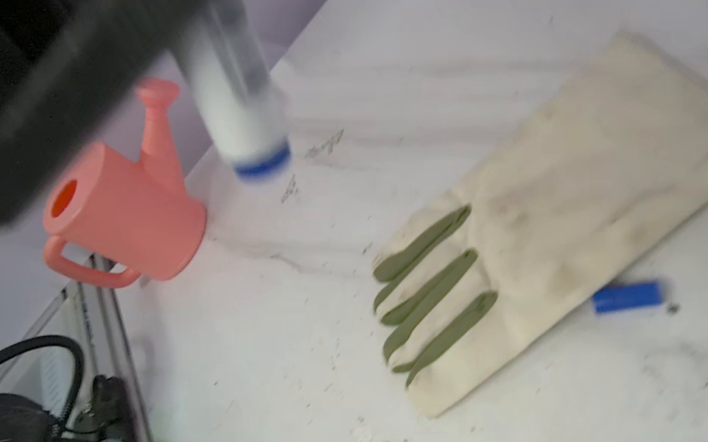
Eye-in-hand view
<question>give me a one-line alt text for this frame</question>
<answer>A wrist-camera view of a cream and green glove and a pink watering can on a white surface, with a blurry white and blue cylinder near the top.</answer>
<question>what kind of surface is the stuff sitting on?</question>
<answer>It's a white surface with faint grey marble-like veining and some dark scuffs.</answer>
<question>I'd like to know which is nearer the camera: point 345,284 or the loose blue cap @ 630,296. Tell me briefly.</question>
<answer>Going with the loose blue cap @ 630,296.</answer>
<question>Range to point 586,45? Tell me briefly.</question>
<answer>About 356mm.</answer>
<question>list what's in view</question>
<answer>A pink watering can, a cream glove with green strips between the fingers, a small blue cylindrical piece, a blurry white cylinder with a blue end, a dark blurry gripper part, and a black cable with some equipment in the corner.</answer>
